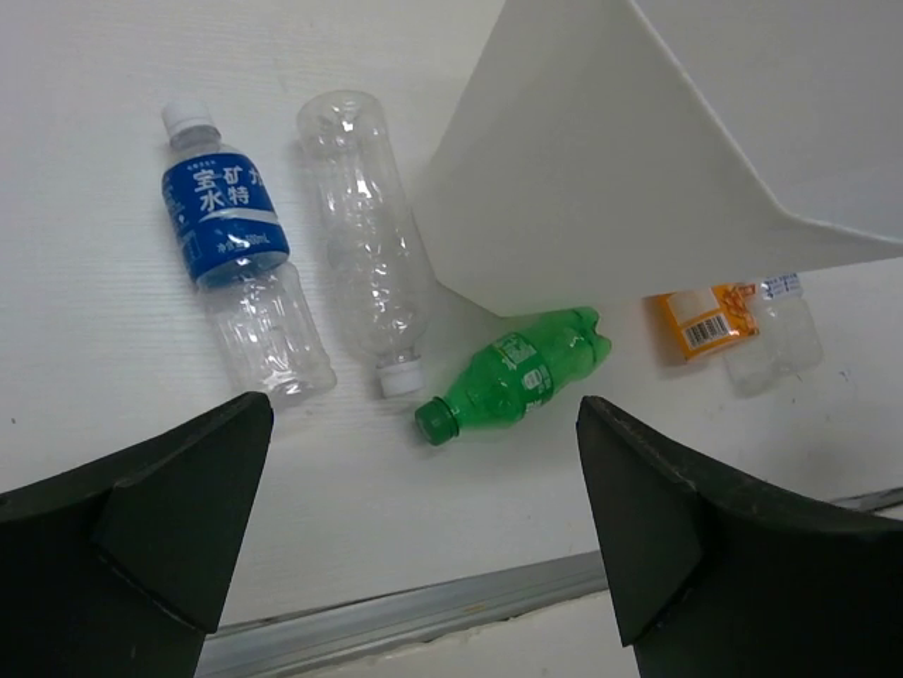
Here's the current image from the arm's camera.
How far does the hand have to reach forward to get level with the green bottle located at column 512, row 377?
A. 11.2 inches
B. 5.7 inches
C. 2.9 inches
B
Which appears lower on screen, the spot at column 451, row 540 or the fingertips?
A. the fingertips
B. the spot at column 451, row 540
B
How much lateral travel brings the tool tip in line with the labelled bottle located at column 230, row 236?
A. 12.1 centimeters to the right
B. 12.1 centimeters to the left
B
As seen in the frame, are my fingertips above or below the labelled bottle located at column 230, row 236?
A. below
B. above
A
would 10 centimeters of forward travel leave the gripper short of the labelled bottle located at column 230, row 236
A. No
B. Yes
B
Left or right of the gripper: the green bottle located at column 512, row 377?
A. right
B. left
A
